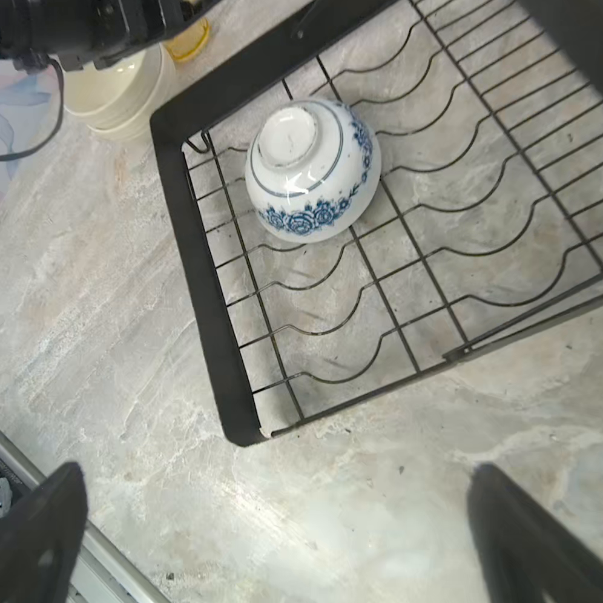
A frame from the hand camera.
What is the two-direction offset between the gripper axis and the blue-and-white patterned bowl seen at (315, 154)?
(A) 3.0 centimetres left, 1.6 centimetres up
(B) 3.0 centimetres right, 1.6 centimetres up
B
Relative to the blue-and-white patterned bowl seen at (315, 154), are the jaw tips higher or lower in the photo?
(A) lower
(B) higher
A
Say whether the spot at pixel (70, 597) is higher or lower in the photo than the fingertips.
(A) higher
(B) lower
B
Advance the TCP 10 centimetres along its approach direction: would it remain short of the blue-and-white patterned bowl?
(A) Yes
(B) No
A
